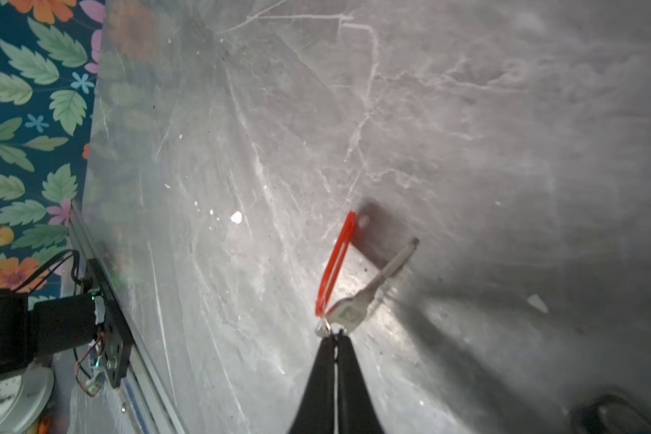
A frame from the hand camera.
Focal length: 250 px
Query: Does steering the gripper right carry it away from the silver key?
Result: Nope
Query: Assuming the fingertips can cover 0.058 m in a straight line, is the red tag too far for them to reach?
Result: Nope
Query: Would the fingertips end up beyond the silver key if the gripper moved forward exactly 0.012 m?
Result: Nope
